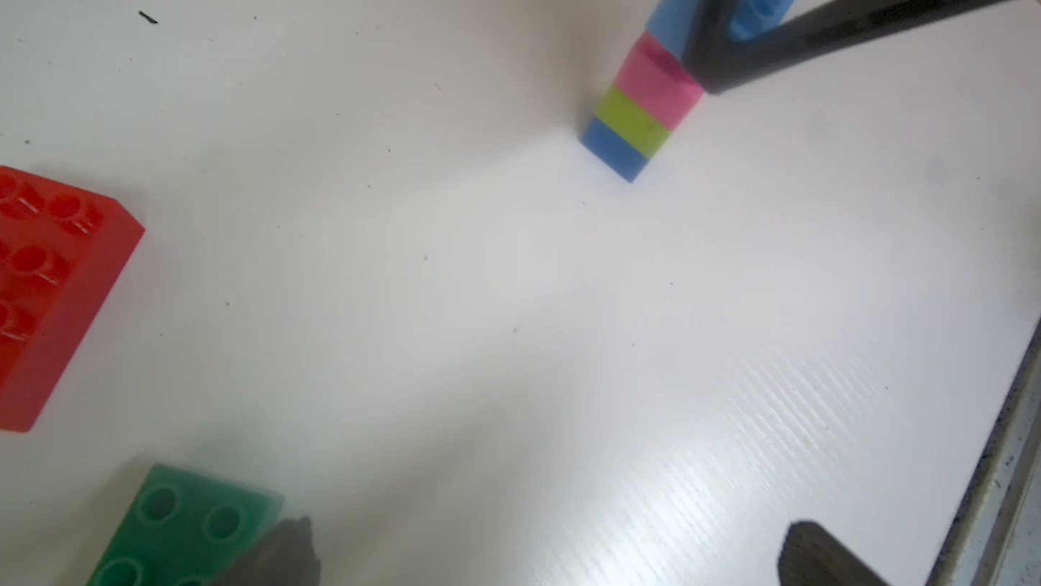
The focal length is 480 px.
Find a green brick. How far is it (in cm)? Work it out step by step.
Pixel: (620, 112)
Endpoints: (603, 99), (660, 146)
Size in the image = √((660 − 603)² + (146 − 99)²) = 74 px
Real size ≈ 3.1 cm
Depth = focal length × real size / size in the image = 480 × 3.1 / 74 = 20.1 cm
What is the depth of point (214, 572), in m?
0.121
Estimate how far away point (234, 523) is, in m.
0.125
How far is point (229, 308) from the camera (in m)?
0.160
